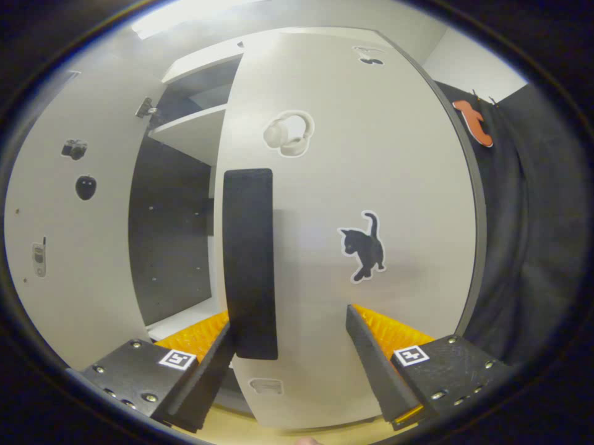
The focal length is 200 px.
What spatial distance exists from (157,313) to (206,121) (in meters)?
0.429

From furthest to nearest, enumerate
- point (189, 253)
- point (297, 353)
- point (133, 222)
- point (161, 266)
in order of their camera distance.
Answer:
point (189, 253), point (161, 266), point (133, 222), point (297, 353)

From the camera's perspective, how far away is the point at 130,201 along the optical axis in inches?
9.86

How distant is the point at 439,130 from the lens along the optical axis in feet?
0.507

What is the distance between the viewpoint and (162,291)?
12.52 inches

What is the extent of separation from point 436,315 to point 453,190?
0.140m

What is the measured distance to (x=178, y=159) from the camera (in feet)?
1.252

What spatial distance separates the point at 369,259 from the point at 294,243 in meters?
0.062

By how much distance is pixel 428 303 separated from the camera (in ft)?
0.454

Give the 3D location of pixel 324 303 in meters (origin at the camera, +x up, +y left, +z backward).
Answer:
(-0.074, -0.023, -0.147)

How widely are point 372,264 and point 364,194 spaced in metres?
0.065

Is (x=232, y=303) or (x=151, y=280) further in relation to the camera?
(x=151, y=280)

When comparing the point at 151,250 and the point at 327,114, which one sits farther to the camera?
the point at 151,250

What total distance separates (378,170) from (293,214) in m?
0.084

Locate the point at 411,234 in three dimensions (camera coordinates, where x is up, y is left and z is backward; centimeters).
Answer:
(-1.1, -9.7, -14.7)

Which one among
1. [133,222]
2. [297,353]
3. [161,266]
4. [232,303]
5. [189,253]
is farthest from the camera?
[189,253]

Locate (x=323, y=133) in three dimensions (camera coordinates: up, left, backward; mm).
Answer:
(92, -25, -162)

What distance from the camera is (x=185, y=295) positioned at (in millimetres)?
391

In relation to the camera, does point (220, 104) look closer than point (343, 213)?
No

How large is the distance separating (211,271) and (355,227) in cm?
47.6

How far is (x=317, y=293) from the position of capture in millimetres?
148

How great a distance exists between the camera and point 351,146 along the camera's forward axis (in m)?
0.158

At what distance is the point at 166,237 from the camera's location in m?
0.352
